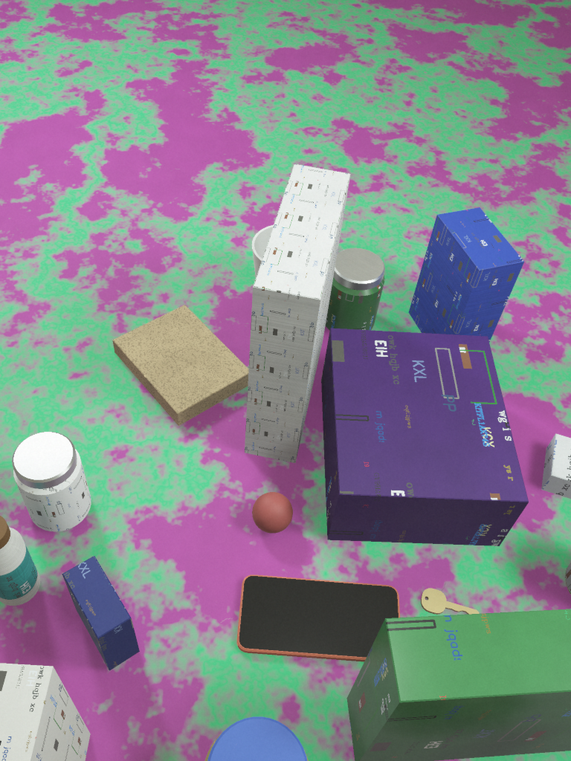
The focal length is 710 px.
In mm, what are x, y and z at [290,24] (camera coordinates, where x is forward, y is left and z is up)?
(1525, -10, 770)

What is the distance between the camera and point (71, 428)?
0.816m

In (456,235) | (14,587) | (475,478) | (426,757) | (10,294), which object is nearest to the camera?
(426,757)

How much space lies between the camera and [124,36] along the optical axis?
4.703ft

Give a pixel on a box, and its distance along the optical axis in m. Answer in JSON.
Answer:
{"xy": [465, 276], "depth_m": 0.822}

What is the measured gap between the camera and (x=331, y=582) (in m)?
0.711

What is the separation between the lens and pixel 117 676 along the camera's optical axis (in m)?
0.646

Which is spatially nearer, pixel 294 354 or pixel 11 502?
pixel 294 354

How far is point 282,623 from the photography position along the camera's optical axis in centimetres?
68.1

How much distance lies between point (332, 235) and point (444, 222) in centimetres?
23.4

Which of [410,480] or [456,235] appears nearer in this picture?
[410,480]

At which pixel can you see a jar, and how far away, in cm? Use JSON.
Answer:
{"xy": [51, 481], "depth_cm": 66.1}

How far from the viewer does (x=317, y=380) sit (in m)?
0.890

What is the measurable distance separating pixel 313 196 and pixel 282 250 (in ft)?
0.295

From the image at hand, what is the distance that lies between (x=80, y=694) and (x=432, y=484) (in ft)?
1.241

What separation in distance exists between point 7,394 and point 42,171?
17.95 inches

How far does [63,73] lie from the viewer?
4.339ft

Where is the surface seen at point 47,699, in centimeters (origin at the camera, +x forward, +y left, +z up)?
(46.7, 15.7, -21.1)

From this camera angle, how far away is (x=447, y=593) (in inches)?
28.38
